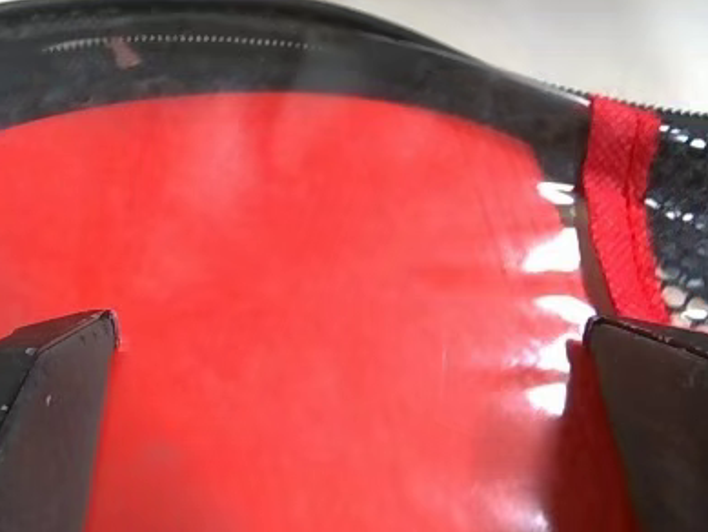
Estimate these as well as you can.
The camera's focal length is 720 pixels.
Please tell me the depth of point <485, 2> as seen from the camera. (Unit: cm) 17.8
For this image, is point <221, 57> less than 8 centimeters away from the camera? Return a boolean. False
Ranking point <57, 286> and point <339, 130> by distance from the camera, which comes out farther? point <339, 130>
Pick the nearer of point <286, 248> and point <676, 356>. point <676, 356>
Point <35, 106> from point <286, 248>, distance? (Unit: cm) 5.3
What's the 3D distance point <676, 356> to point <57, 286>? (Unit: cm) 8.4
